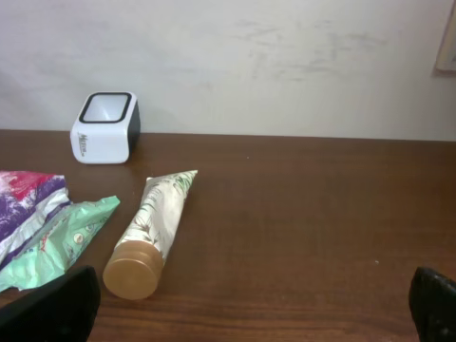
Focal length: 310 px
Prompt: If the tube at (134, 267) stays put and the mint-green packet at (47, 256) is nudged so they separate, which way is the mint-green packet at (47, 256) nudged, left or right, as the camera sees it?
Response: left

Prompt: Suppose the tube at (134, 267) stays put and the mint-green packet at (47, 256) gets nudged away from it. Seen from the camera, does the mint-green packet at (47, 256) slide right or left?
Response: left

